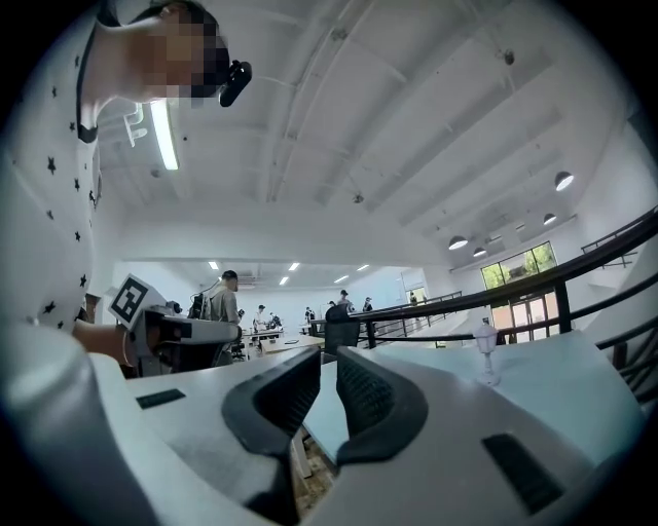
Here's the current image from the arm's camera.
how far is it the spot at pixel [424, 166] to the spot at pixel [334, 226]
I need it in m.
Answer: Approx. 2.34 metres.
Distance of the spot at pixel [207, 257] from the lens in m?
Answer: Approx. 2.18 metres.
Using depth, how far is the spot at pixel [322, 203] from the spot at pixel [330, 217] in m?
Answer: Approx. 0.37 metres.
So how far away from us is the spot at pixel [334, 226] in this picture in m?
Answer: Approx. 3.51 metres.
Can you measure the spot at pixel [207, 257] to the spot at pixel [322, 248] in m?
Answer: Approx. 2.16 metres.
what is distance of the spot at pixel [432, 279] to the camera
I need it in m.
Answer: Approx. 4.99 metres.
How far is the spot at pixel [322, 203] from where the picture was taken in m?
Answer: Approx. 3.46 metres.
